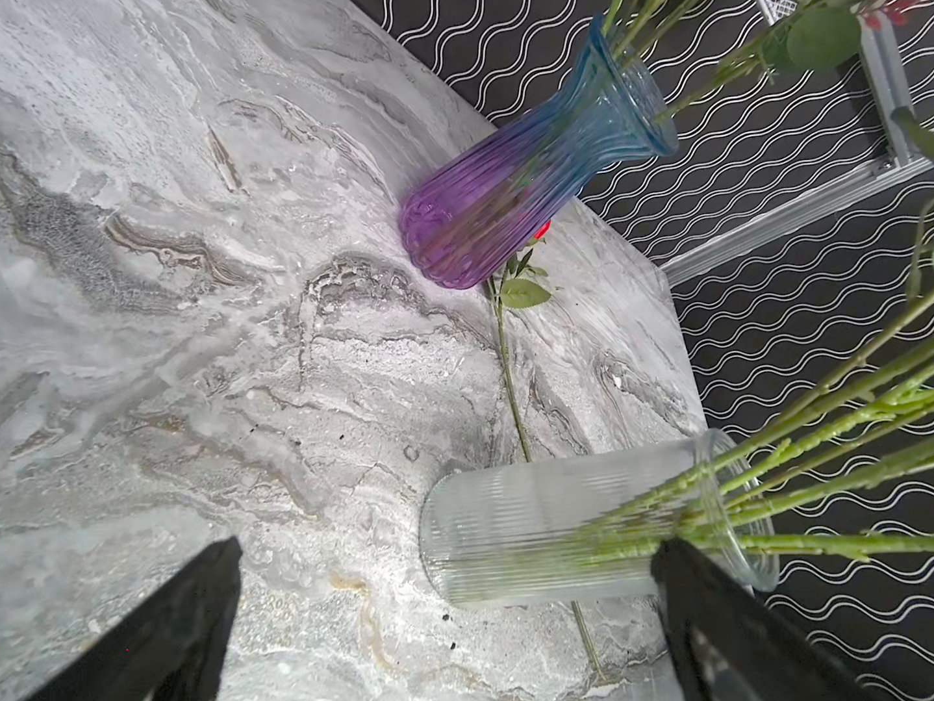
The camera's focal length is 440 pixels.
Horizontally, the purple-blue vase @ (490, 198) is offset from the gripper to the right.
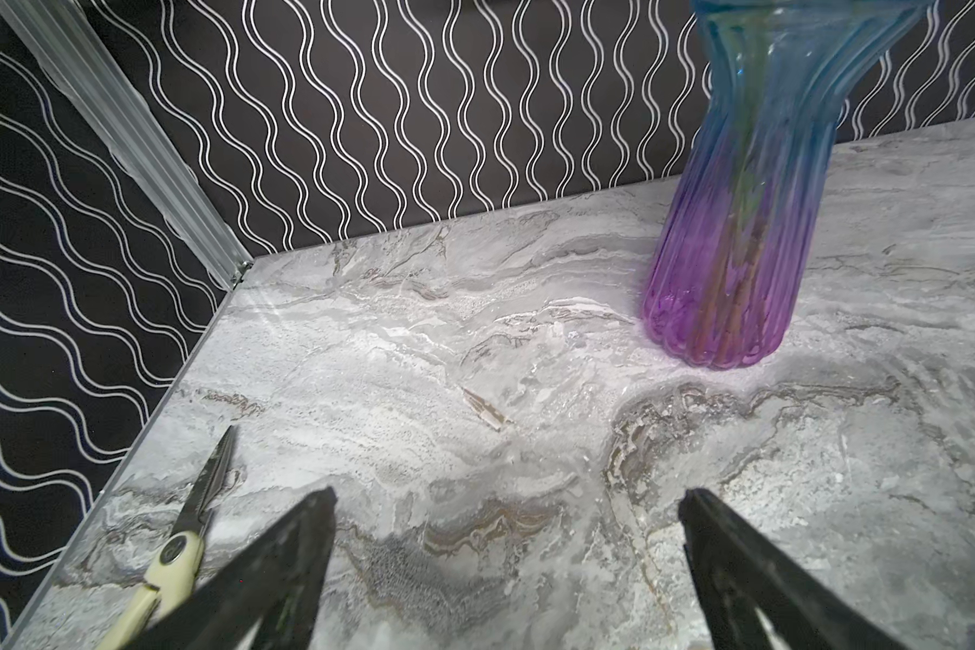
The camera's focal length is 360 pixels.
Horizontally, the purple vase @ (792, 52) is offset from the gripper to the right.
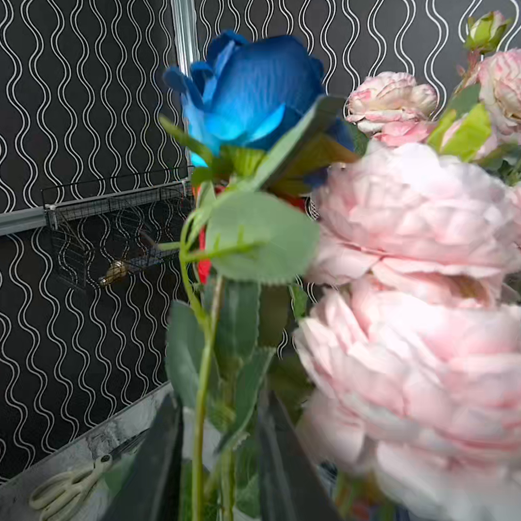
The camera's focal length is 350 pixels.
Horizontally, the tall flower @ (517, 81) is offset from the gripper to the right.
